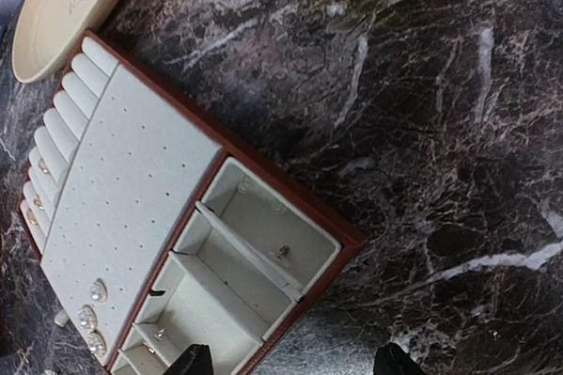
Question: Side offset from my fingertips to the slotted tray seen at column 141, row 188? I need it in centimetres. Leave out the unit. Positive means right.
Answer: -6.8

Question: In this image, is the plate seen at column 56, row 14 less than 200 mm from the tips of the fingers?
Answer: No.

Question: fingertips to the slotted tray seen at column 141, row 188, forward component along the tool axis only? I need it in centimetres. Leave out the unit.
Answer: 6.1

